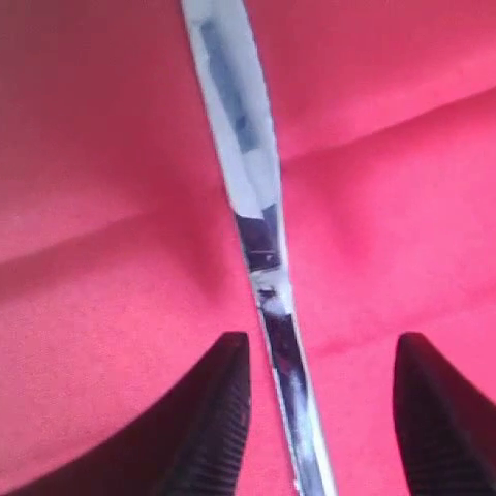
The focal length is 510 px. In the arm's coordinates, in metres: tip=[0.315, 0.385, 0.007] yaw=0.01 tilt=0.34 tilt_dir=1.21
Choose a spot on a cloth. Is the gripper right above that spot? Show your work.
Cloth: at (463, 138)
Going straight down, the gripper lands at: (314, 345)
Gap right in the image ~ 0.043 m
Gap up in the image ~ 0.059 m
Image right, in the arm's axes = (cos(yaw), sin(yaw)) = (cos(0.01), sin(0.01)) = (1.000, 0.010)
Image up, in the arm's axes = (-sin(yaw), cos(yaw)) = (-0.010, 1.000)
Move = gap right * image right + gap up * image up = 0.043 * (1.000, 0.010) + 0.059 * (-0.010, 1.000) = (0.042, 0.059) m
Target = tip + move = (0.315, 0.385) + (0.042, 0.059) = (0.357, 0.444) m
Length of the move = sqrt(0.042**2 + 0.059**2) = 0.072 m
Lined up (within 0.02 m)? 0.072 >= 0.02, so no
